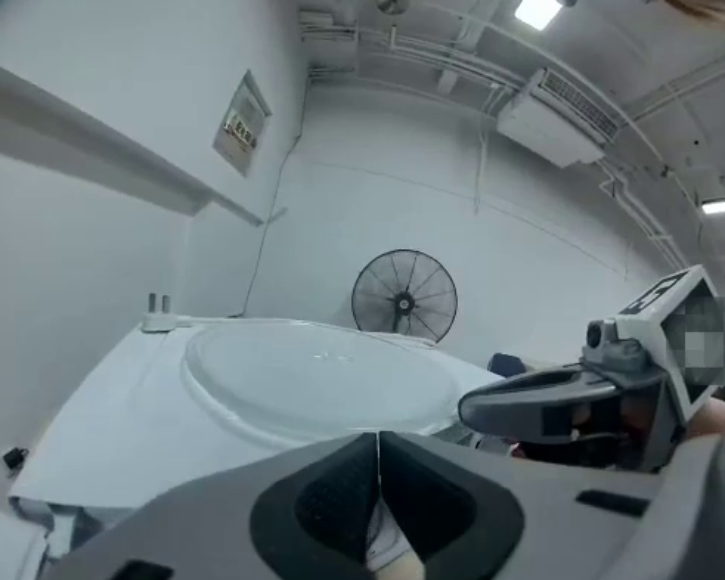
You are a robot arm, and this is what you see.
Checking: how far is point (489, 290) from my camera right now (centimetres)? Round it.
187 centimetres
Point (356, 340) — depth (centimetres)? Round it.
28 centimetres
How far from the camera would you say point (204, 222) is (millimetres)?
1160 millimetres
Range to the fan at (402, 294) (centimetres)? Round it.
164 centimetres
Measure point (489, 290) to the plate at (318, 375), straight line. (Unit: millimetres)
2076 millimetres
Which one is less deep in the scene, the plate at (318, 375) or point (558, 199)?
the plate at (318, 375)
